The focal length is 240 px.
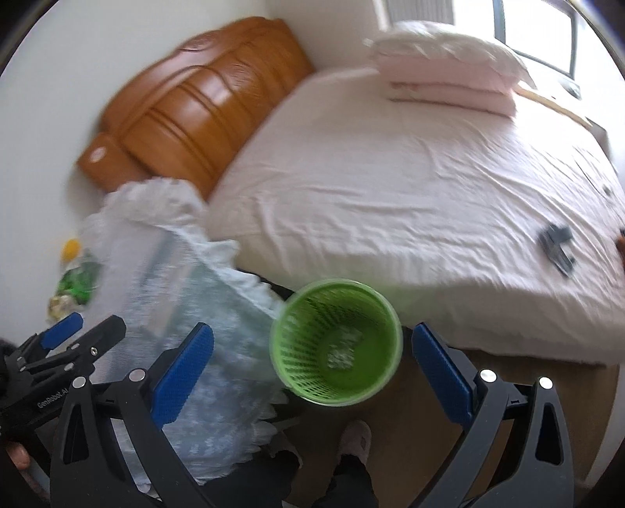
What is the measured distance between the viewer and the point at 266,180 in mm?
810

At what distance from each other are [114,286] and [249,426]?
1.800ft

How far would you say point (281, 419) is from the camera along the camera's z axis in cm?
77.6

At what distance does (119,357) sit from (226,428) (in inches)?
14.79

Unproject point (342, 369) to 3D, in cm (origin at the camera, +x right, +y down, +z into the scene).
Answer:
(9.0, 33.7, 66.2)

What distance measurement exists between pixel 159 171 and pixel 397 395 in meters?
1.209

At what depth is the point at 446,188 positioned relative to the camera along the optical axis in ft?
1.956

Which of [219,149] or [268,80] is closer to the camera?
[219,149]

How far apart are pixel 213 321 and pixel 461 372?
441 millimetres

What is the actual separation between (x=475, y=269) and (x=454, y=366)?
0.491m

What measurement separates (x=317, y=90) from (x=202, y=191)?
861 mm

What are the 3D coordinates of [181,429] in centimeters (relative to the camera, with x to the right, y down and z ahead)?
(-28.1, 37.1, 36.2)

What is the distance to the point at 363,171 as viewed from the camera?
712 millimetres

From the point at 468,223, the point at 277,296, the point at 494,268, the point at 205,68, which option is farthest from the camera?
the point at 205,68

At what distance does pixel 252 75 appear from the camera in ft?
2.985

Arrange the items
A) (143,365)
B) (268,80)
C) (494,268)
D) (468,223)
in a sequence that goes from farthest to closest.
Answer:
(268,80), (468,223), (494,268), (143,365)

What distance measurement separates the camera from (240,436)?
0.531 meters

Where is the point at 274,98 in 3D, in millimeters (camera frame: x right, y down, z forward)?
(-203, -852, 1085)

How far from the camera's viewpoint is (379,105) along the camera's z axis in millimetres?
896

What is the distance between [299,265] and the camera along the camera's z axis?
0.627 meters

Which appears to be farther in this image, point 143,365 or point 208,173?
point 208,173

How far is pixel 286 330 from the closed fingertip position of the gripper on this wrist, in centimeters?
43.4

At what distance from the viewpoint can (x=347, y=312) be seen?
66.0cm

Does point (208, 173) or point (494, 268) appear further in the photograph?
point (208, 173)

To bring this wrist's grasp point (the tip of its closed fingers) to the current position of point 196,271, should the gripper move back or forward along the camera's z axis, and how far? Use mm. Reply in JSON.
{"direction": "forward", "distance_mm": 256}

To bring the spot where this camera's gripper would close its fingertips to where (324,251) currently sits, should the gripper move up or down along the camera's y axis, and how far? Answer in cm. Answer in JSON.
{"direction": "up", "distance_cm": 5.0}

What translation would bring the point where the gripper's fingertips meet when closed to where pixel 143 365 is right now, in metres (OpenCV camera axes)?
(-0.281, 0.145, 0.169)
